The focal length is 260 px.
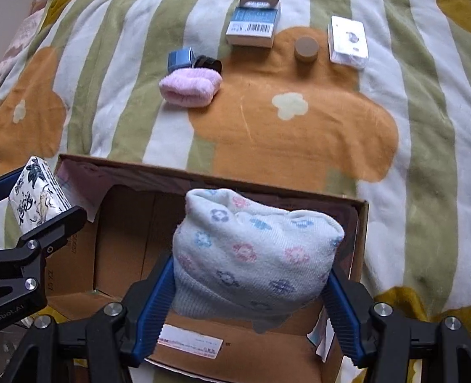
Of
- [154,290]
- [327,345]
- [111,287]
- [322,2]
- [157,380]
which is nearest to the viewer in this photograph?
[154,290]

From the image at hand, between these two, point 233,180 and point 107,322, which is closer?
point 107,322

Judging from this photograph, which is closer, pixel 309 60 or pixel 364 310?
pixel 364 310

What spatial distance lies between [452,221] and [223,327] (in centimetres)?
28.9

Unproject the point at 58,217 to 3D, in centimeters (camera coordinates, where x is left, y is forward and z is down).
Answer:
(11.1, 13.4, 1.6)

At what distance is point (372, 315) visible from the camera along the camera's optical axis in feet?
0.226

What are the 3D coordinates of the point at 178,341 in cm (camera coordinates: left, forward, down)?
(5.6, 21.5, 14.4)

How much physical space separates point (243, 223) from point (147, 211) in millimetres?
242

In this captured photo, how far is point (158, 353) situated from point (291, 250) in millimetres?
183

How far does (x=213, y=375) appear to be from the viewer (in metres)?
0.175

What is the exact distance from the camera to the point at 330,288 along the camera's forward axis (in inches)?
3.69

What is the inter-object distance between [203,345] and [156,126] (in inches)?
11.13

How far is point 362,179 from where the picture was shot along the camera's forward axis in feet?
0.856

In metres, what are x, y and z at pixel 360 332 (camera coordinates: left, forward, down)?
(-0.039, 0.065, 0.044)

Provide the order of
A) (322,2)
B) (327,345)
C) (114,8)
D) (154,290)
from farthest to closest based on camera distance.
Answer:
(114,8) > (322,2) > (327,345) > (154,290)

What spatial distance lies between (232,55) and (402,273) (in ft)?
1.210

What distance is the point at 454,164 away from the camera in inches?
9.17

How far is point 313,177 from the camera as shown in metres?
0.282

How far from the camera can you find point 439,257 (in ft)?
0.691

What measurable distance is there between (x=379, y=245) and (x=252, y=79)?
268 mm

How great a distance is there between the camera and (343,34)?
28.6cm

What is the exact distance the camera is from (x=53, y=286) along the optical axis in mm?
237

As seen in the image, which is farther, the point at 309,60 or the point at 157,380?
the point at 309,60
